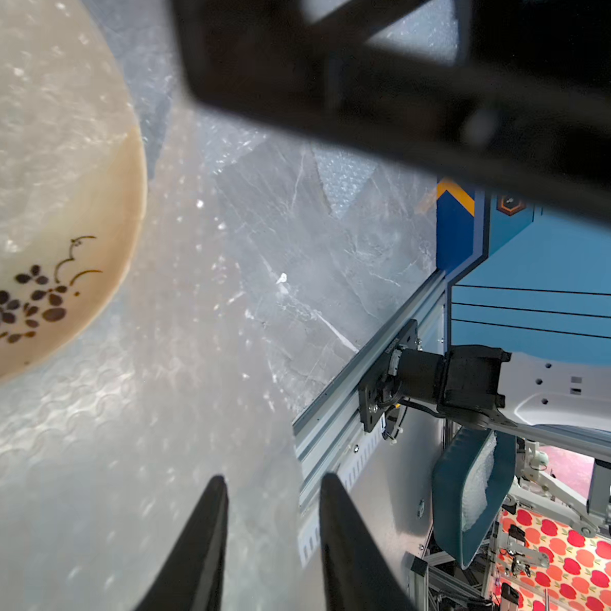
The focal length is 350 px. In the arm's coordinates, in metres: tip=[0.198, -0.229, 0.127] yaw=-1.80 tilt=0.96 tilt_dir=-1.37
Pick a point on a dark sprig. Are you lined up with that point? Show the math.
Dark sprig: at (54, 315)
Where the gripper would land, going straight down: (89, 393)
Error right in the image ≈ -0.013 m
Error up in the image ≈ 0.038 m
Image right, in the arm's axes = (cos(yaw), sin(yaw)) = (cos(-1.80), sin(-1.80)) = (-0.227, -0.974)
Image up, in the arm's axes = (-sin(yaw), cos(yaw)) = (0.974, -0.227)
Move = error right · image right + error up · image up = -0.013 · (-0.227, -0.974) + 0.038 · (0.974, -0.227) = (0.040, 0.004) m
Goal = tip + move = (0.198, -0.229) + (0.040, 0.004) = (0.238, -0.225) m
Length of the move = √(0.040² + 0.004²) = 0.040 m
Lined up (within 0.02 m)? 0.040 ≥ 0.02, so no
